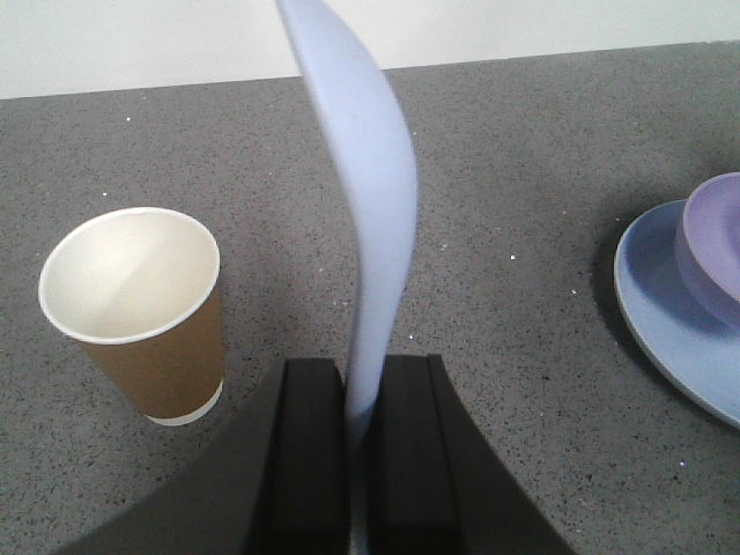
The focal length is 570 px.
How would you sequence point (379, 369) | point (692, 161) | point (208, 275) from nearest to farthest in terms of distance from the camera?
point (379, 369)
point (208, 275)
point (692, 161)

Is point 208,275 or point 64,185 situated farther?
point 64,185

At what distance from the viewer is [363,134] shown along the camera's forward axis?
8.3 centimetres

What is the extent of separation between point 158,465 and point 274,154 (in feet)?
1.011

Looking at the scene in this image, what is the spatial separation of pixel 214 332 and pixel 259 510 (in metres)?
0.265

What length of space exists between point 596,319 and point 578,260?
0.060m

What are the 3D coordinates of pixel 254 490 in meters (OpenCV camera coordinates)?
(-0.013, 0.029, 0.071)

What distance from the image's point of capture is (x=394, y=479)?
0.263ft

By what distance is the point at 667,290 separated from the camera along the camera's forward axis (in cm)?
44.2

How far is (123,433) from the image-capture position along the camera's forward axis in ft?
1.210

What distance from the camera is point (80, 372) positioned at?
1.306 feet

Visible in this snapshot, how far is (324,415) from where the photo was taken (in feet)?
0.315

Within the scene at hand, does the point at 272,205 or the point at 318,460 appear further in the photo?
the point at 272,205

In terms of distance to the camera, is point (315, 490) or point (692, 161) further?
point (692, 161)

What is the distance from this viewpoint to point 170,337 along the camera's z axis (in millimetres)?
279

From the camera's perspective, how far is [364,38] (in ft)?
2.025

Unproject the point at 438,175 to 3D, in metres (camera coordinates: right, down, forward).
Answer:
(0.079, -0.076, 0.549)

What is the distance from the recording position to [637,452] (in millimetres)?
376

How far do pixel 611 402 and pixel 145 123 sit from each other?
49.2 cm

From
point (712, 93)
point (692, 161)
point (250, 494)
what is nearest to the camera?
point (250, 494)

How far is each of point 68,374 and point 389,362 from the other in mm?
361

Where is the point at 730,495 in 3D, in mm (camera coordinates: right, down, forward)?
(235, 152, 361)

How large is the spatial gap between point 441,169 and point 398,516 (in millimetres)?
500
